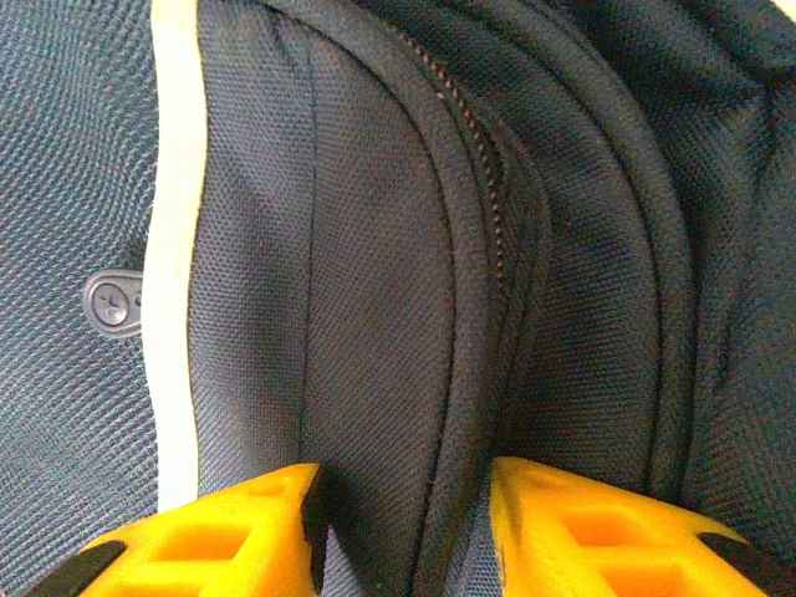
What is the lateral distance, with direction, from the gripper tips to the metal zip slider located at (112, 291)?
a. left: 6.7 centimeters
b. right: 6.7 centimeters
a. left: 6.7 centimeters
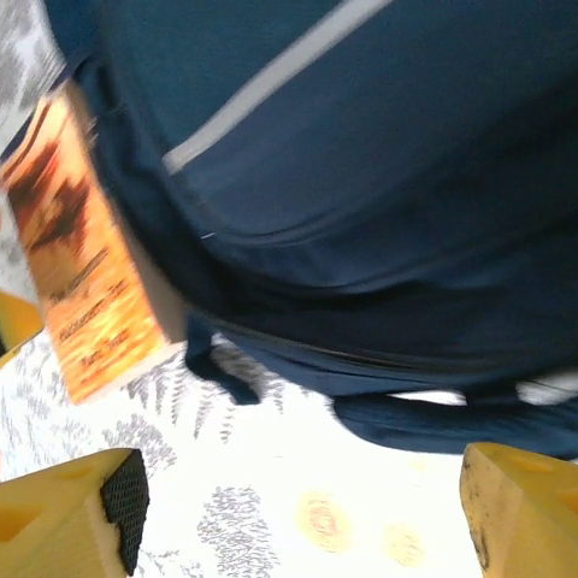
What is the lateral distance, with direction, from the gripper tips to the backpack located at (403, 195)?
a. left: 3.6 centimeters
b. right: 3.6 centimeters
b. right: 3.6 centimeters
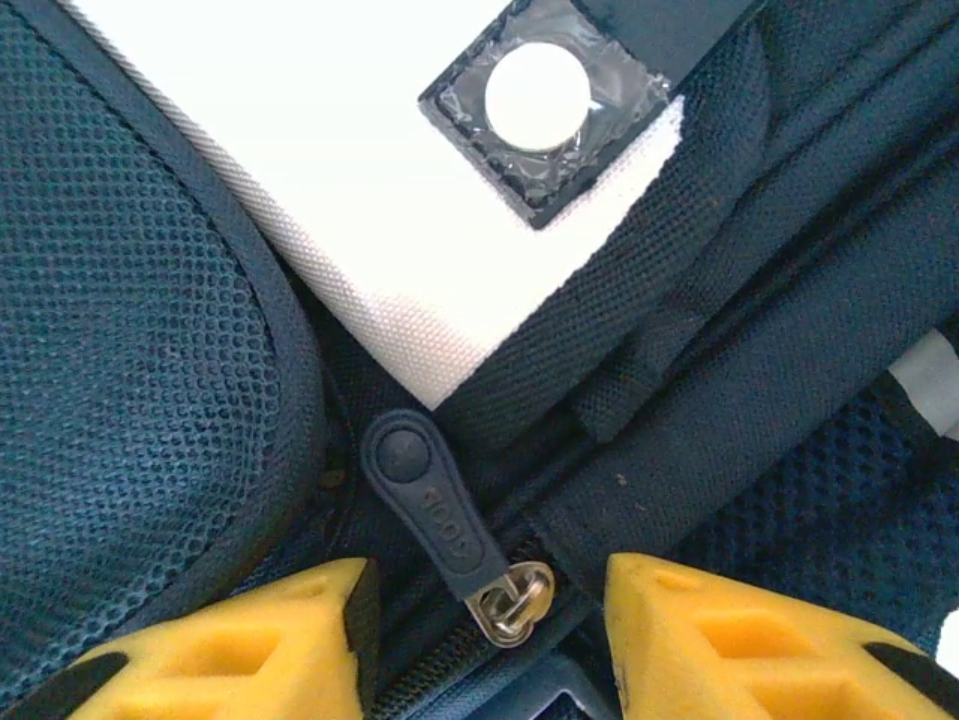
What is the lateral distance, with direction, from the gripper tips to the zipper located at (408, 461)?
Left: 1.2 centimeters
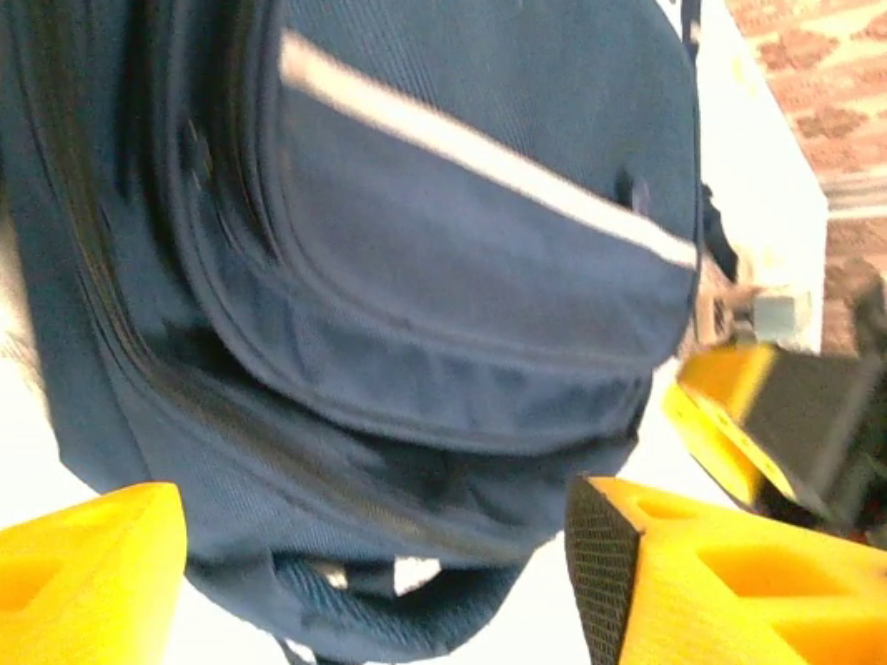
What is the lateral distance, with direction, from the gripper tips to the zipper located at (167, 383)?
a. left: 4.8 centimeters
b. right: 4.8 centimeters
a. left: 4.8 centimeters
